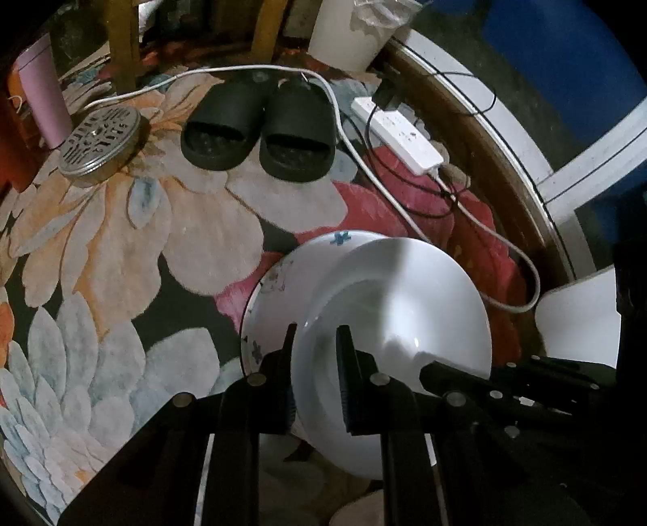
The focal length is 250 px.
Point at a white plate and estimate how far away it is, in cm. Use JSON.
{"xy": [279, 300], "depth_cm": 20.4}
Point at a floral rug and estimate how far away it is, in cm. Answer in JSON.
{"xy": [129, 278], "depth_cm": 19.6}
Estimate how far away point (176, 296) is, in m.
0.209
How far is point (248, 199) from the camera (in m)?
0.266
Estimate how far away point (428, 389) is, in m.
0.122
